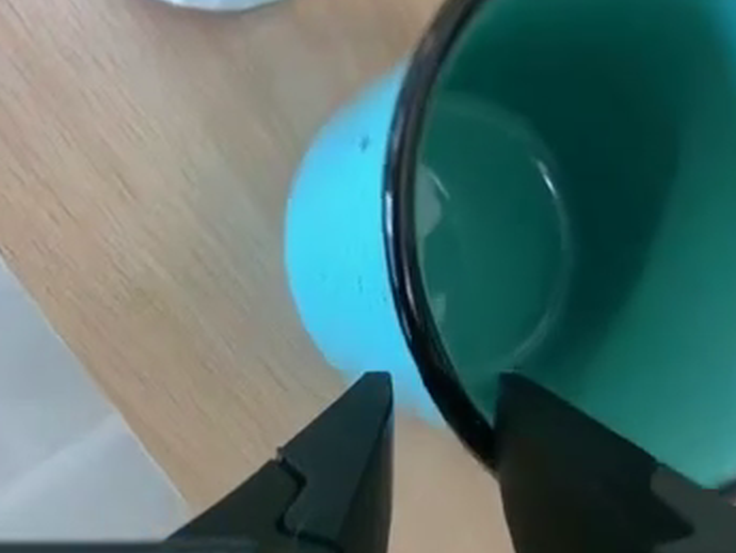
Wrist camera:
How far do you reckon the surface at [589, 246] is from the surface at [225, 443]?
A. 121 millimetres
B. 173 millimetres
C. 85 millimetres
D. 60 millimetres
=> A
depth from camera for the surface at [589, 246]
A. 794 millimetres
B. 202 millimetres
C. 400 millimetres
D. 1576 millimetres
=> B
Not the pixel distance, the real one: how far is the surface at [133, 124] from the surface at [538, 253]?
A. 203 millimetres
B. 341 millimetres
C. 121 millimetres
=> C
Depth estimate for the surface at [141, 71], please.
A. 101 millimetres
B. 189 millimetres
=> B
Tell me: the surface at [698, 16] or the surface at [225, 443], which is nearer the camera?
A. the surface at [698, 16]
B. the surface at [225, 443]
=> A
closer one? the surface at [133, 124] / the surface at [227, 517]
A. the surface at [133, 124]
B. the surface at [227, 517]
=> B
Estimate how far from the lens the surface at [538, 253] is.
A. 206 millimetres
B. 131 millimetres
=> A
